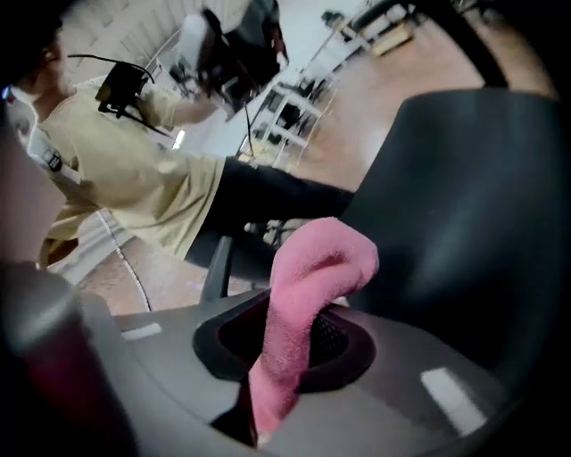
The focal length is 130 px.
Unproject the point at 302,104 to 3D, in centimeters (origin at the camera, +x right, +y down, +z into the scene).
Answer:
(25.4, -209.4, 188.8)

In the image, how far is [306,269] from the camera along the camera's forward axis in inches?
3.29

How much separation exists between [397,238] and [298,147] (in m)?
2.883

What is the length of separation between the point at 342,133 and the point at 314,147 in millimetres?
612

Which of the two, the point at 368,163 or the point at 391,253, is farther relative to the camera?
the point at 368,163

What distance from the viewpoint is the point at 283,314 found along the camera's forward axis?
0.255ft

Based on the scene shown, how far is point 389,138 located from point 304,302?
381mm

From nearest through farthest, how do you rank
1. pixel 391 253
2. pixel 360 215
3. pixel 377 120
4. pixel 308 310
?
pixel 308 310 → pixel 391 253 → pixel 360 215 → pixel 377 120

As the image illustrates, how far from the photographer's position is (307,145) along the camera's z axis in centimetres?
210.7

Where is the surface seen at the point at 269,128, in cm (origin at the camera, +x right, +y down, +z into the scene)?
(-28.8, -157.5, 191.5)

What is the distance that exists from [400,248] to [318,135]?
2196mm

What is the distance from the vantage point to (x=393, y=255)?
181mm

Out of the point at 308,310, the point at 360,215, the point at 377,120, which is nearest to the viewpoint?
the point at 308,310

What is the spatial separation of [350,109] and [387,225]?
1.831m

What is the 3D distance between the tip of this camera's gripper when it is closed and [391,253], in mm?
196

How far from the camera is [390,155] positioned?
0.760 ft

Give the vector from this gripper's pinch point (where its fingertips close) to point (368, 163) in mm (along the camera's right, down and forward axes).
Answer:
(585, -483, 715)

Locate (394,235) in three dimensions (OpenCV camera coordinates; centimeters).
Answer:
(18.1, 1.8, 19.1)

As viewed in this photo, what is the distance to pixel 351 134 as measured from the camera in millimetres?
1093

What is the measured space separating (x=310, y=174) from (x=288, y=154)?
1.821m

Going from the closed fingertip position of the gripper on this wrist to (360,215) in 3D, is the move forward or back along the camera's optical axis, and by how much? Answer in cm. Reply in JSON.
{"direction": "forward", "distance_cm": 16.9}

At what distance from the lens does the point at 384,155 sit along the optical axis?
25.2cm

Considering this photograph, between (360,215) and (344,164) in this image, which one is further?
(344,164)

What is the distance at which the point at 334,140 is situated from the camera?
1366 millimetres

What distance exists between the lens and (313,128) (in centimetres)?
215.0
